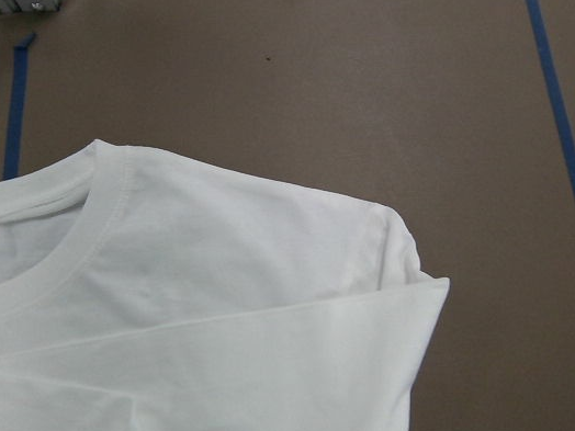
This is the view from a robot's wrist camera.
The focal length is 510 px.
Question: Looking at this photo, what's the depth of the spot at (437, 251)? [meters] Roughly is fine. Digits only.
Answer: 0.34

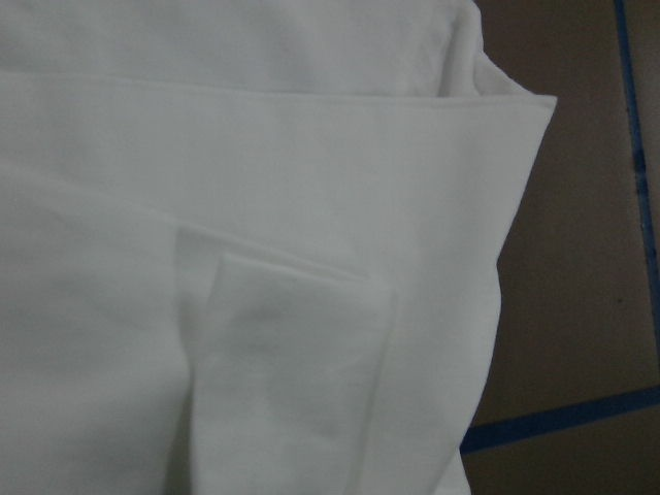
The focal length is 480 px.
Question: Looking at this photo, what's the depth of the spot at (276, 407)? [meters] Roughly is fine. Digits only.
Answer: 0.14

